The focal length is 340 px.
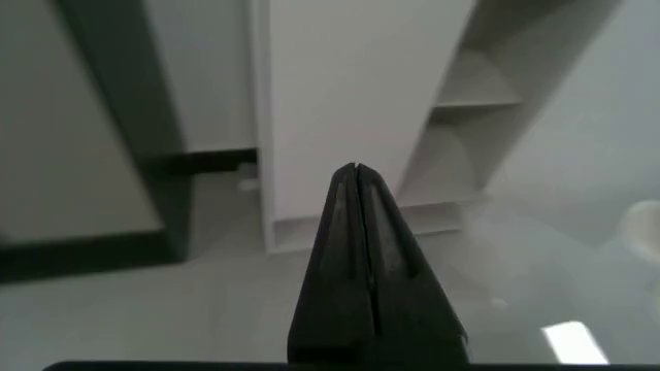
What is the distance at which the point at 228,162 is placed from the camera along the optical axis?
872 millimetres

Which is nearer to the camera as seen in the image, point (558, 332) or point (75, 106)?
point (75, 106)

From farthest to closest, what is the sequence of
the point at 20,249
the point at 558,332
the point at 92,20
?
the point at 558,332
the point at 20,249
the point at 92,20

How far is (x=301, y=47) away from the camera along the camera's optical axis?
0.393m

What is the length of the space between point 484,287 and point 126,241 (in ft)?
2.489

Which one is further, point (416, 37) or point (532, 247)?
point (532, 247)

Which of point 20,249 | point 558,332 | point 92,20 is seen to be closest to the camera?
point 92,20

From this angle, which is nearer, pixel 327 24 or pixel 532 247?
pixel 327 24

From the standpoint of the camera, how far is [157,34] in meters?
0.602

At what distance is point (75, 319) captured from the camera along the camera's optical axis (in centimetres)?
66.7

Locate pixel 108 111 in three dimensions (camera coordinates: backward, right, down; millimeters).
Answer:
(-401, -267, -96)

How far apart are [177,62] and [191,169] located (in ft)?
0.936

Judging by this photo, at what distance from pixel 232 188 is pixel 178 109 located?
0.244m

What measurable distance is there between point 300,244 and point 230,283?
0.176 m

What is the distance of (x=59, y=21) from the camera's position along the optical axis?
318 mm

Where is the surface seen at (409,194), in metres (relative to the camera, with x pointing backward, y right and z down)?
(-0.751, 0.179, 0.008)

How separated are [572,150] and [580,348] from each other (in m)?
0.442

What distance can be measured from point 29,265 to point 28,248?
0.055 metres

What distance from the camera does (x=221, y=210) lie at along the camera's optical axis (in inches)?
33.66

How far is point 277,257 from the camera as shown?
79.0cm

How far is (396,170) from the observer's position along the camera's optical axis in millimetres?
611

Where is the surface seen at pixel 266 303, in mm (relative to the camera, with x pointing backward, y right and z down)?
(-719, -135, 241)

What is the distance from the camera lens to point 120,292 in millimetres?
705
